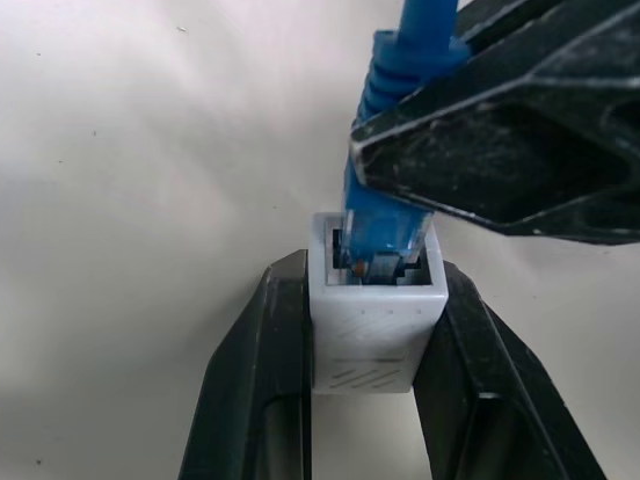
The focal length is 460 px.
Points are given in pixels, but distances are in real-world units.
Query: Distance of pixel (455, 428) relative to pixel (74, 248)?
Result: 0.079 metres.
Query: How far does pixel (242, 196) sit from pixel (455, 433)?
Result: 0.065 metres.
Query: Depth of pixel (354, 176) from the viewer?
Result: 0.061 metres.
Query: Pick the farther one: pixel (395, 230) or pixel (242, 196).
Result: Pixel (242, 196).
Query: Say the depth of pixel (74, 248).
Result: 0.093 metres.
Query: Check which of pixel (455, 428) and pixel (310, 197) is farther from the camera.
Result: Pixel (310, 197).
